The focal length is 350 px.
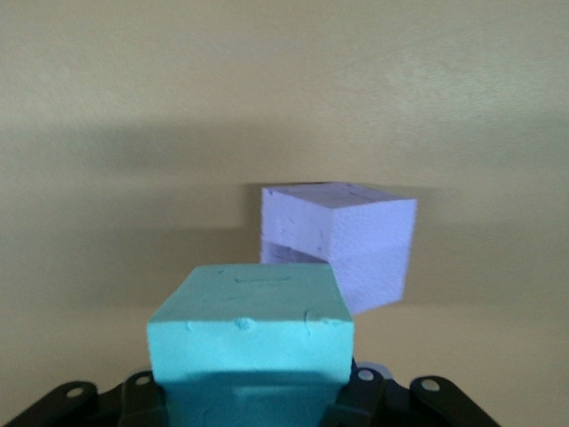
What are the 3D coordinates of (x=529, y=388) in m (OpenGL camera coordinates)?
(0.191, -0.136, -0.268)

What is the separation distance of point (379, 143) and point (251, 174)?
86 mm

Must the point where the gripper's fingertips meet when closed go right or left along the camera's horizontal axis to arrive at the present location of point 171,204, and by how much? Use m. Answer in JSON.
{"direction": "left", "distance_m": 0.068}

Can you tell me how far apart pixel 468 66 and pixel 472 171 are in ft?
0.213

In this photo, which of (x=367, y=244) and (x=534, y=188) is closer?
(x=367, y=244)

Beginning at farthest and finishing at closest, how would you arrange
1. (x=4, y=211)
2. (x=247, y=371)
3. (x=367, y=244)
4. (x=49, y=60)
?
(x=4, y=211) → (x=49, y=60) → (x=367, y=244) → (x=247, y=371)

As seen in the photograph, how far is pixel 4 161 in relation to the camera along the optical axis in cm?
23.1

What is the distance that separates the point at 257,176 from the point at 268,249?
54 millimetres

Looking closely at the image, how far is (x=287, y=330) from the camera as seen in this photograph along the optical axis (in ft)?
0.324

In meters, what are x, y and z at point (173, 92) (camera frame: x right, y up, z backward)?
(-0.071, 0.078, -0.216)

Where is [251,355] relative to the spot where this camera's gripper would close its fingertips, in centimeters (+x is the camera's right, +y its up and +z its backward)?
(0.0, 1.8, 6.3)

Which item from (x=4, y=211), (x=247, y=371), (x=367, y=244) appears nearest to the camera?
(x=247, y=371)

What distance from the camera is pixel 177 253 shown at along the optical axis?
0.245 m

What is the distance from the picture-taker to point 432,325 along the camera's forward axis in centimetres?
25.5

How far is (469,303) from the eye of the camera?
9.83 inches

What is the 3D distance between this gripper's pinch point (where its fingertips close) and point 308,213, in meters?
0.065

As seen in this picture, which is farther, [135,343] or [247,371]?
[135,343]

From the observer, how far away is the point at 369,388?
0.346 ft

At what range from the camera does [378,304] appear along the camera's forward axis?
204 mm

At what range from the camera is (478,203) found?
23.0 cm

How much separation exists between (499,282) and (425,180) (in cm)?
9.5

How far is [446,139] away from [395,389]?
0.165m

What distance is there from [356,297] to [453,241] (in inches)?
3.75

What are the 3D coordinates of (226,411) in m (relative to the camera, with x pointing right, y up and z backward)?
(-0.019, -0.062, -0.108)

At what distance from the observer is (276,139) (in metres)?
0.222

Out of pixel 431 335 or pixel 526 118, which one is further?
pixel 431 335

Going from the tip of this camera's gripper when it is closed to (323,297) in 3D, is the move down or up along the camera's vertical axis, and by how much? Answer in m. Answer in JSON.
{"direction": "up", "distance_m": 0.032}
